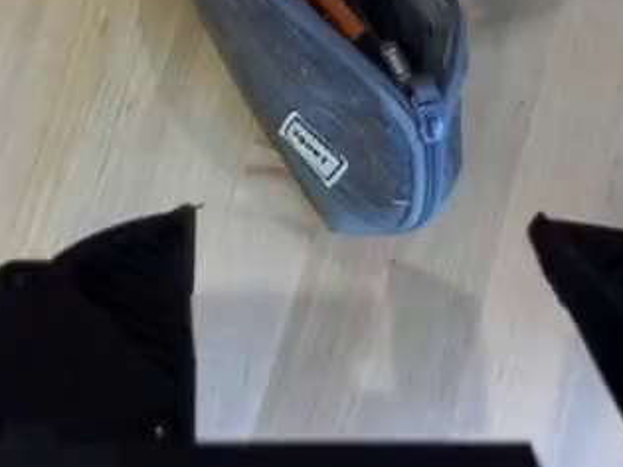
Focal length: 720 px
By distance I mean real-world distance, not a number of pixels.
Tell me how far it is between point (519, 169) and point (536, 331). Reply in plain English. As the crow flies, point (519, 169) to point (536, 331) is 8.4 cm.
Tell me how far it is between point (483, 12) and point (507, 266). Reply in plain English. As the crow flies, point (483, 12) to point (507, 266) is 13.9 cm.
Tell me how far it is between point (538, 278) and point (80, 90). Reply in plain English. As the crow flies, point (538, 278) to point (80, 90) is 26.3 cm.
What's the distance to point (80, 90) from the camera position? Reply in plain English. The image puts point (80, 90) at a depth of 38.3 cm.
